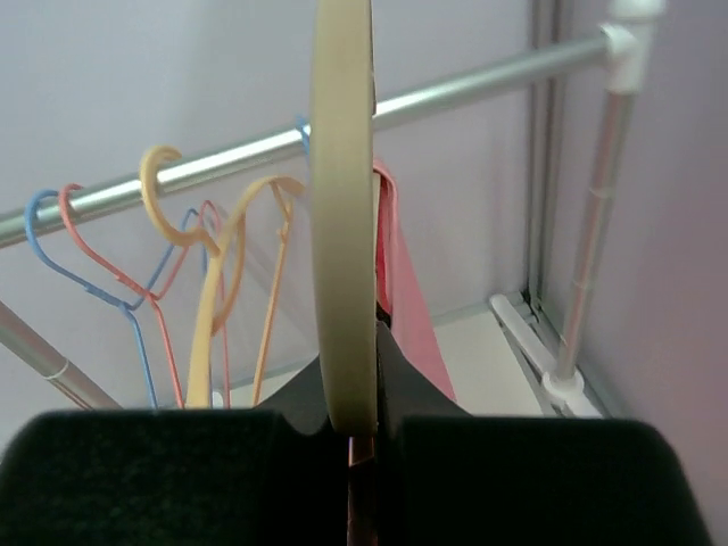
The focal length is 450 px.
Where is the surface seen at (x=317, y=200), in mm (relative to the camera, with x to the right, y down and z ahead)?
(-7, -11, 63)

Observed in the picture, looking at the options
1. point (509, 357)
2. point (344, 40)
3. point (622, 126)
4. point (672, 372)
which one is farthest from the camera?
point (509, 357)

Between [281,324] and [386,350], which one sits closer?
[386,350]

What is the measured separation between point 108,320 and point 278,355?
10.33 inches

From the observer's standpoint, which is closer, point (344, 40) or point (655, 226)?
point (344, 40)

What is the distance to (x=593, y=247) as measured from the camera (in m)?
0.427

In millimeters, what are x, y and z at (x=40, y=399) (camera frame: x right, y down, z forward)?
(-530, 200, 709)

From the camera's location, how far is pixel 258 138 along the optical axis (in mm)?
276

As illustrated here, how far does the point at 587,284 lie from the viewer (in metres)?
0.463

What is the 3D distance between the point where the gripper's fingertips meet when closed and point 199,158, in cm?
18.2

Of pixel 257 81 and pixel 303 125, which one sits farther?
pixel 257 81

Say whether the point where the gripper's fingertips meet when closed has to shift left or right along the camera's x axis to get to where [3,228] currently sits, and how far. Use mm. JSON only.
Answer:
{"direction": "left", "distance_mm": 222}

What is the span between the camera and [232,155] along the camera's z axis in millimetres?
273

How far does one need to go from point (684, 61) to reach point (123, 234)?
1.919 feet

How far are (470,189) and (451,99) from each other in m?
0.336

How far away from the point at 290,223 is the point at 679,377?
48.0 cm

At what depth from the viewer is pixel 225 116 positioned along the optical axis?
468mm

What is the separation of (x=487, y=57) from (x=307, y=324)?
1.508ft

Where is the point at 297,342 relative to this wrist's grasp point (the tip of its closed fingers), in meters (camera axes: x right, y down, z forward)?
(-0.119, 0.096, 0.599)

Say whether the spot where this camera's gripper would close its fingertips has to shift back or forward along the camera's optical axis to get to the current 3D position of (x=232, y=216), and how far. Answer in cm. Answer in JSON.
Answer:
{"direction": "forward", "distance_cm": 21.7}

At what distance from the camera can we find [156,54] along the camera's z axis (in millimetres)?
413

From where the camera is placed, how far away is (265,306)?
67.6cm

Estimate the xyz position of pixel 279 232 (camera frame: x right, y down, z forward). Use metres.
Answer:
(-0.119, -0.057, 0.587)

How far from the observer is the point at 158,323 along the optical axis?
0.642 metres

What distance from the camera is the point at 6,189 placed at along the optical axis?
469 millimetres

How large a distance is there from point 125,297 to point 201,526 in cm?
65.9

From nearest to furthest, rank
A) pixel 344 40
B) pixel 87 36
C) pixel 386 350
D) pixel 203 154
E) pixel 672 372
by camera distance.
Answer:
pixel 344 40, pixel 386 350, pixel 203 154, pixel 87 36, pixel 672 372
